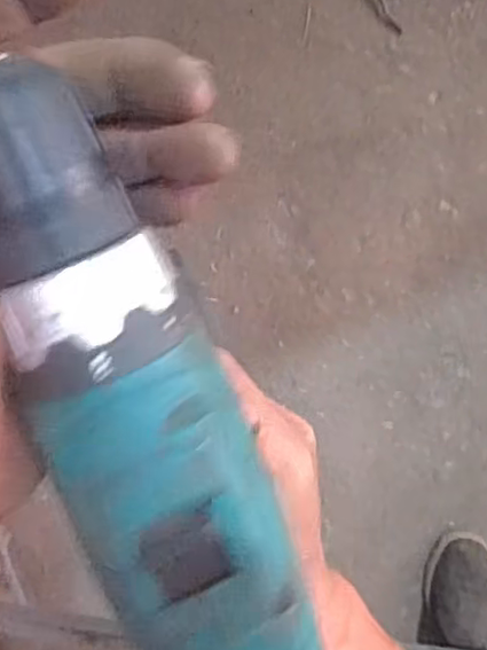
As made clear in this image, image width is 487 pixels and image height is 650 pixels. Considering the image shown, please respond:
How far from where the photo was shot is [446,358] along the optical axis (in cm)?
112.4

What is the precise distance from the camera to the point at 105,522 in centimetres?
16.6

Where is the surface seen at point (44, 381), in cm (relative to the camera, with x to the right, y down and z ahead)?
(-4.4, 1.2, 16.2)

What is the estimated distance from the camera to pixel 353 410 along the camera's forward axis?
3.667 ft

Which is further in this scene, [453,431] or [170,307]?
[453,431]

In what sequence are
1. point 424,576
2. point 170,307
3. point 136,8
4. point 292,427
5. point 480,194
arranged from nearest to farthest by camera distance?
point 170,307
point 292,427
point 136,8
point 480,194
point 424,576

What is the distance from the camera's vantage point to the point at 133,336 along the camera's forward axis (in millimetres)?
161

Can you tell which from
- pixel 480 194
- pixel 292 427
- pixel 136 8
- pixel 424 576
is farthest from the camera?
pixel 424 576

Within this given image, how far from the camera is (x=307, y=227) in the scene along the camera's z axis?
1.049 m

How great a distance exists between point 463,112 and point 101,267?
97.7cm

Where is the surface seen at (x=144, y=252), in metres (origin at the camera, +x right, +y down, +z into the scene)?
(-0.023, -0.017, 0.168)

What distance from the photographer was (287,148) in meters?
1.017

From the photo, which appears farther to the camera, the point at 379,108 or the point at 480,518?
the point at 480,518

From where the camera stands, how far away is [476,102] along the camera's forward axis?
102.9 centimetres

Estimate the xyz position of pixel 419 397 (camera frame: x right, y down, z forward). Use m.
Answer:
(0.268, 0.108, 1.128)

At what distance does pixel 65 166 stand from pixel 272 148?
88.0cm

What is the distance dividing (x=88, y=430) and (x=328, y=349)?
3.104 feet

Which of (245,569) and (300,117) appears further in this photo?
(300,117)

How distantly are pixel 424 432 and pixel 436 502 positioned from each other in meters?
0.115

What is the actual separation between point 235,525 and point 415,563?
3.562 feet

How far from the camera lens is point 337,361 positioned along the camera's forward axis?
43.31 inches

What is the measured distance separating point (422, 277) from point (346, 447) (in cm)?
28.0

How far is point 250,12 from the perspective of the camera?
0.963 m
